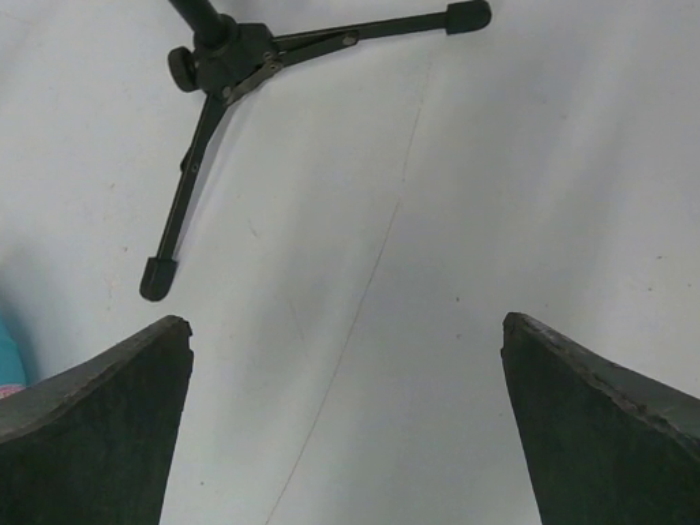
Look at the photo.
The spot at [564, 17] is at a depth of 27.6 cm.
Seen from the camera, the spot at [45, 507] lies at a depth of 7.8 cm.
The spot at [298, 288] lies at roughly 27.8 cm from the camera.
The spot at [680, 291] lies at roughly 23.6 cm from the camera.
